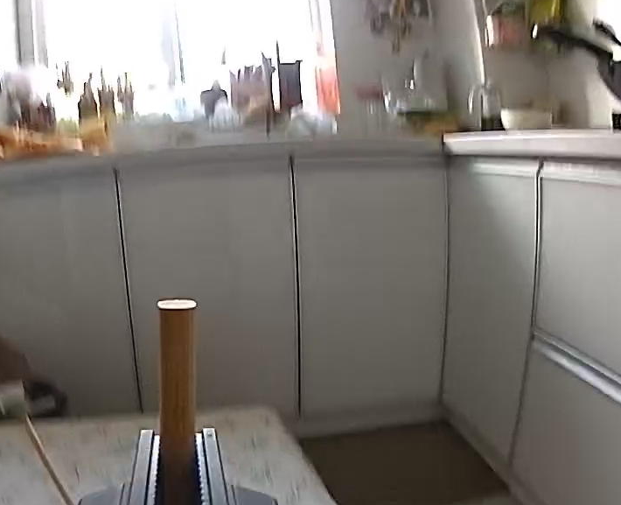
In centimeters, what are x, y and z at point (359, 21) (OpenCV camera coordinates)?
(20.1, -79.4, 175.5)

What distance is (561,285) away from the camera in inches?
35.98

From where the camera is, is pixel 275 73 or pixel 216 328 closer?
pixel 216 328

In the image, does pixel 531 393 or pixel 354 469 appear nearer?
pixel 531 393

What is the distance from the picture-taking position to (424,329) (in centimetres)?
138.2

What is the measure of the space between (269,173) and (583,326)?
744 millimetres

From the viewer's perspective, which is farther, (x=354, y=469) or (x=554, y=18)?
(x=554, y=18)

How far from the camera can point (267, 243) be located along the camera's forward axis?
1248mm

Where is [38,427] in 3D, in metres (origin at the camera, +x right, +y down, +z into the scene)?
(-0.448, 0.291, 0.784)

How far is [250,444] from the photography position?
773mm

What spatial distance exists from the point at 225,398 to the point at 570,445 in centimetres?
81.8

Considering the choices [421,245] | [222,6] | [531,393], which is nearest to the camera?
[531,393]

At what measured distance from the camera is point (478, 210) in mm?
1193

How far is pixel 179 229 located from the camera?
119.6 centimetres

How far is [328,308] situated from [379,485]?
43.8 cm

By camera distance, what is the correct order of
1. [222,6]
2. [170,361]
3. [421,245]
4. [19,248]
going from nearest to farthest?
[170,361] → [19,248] → [421,245] → [222,6]

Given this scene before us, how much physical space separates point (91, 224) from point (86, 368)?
349mm

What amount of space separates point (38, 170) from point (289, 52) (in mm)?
1037

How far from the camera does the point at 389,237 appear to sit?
131.5 cm

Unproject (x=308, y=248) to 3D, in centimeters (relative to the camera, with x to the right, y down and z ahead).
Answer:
(-0.5, -1.0, 127.2)

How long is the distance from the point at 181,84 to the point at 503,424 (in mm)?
1439

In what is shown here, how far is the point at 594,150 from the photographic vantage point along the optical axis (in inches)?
30.31

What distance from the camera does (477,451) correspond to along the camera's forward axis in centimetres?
128.9
